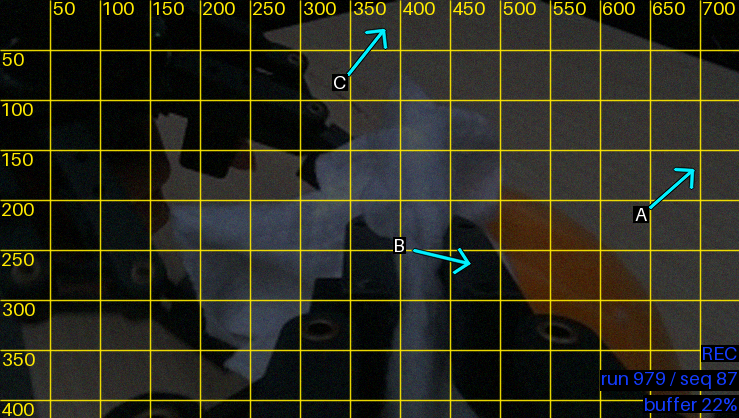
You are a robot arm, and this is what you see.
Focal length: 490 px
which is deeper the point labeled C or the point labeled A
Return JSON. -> {"answer": "point labeled C"}
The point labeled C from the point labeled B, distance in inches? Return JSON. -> {"answer_in": 19.7}
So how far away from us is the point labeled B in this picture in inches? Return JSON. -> {"answer_in": 3.2}
